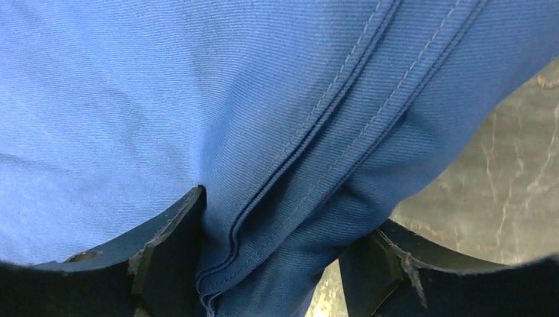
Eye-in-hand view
### What depth does the camera see pixel (x=502, y=221) at?
14.9cm

### how far apart pixel (x=502, y=221) and pixel (x=332, y=115)
11.1cm

### Pixel (x=65, y=140) from pixel (x=220, y=35), distance?
10.9cm

### What's the camera's distance to pixel (x=191, y=290)?
11.5cm

### Say the depth of pixel (x=374, y=140).
8.3cm

### nearer the camera? pixel (x=220, y=35) or pixel (x=65, y=140)
pixel (x=220, y=35)

### ok so pixel (x=136, y=23) and pixel (x=332, y=115), which one is further away from the camera in this shot
pixel (x=136, y=23)

### How far is it from pixel (x=136, y=23) over to pixel (x=191, y=290)?
10.9cm

